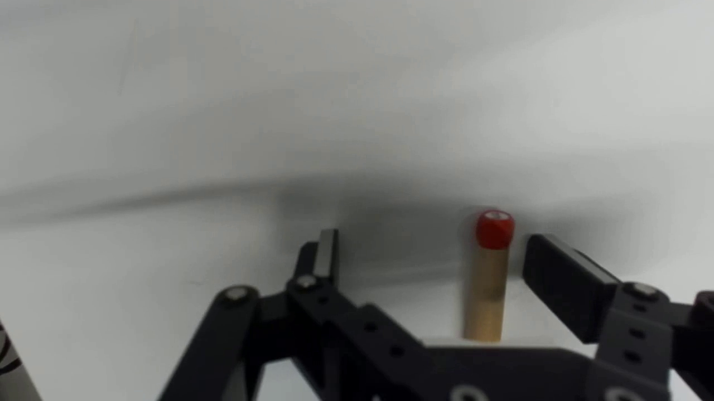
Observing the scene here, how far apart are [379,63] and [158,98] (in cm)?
8.3

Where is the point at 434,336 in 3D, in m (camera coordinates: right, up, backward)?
(0.034, -0.060, -0.180)

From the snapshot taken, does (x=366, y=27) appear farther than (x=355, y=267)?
No

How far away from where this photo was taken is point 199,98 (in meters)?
0.15

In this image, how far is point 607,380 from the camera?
2.99 inches

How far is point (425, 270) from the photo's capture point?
0.17 meters

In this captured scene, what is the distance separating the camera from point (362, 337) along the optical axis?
0.09 m

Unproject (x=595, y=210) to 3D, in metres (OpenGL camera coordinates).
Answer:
(0.091, -0.004, -0.157)

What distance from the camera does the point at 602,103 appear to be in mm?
144

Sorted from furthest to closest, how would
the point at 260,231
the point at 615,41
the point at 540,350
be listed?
the point at 260,231 → the point at 615,41 → the point at 540,350

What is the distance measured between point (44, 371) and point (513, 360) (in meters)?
0.22

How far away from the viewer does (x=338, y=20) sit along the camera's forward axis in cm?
13.9

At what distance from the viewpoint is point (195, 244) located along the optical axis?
17.1 centimetres

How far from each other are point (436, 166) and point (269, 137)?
0.209ft

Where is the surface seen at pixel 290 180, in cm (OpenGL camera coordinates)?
(-2.6, 0.8, -15.9)

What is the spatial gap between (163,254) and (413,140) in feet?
0.38

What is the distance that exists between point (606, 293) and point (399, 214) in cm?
7.3

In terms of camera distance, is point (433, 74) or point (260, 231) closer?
point (433, 74)

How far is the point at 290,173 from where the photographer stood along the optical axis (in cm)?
15.8

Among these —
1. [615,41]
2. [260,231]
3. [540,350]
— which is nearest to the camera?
[540,350]

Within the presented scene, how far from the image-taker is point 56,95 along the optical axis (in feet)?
0.50

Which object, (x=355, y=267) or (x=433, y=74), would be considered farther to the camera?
(x=355, y=267)

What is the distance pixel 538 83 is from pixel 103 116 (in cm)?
16.0
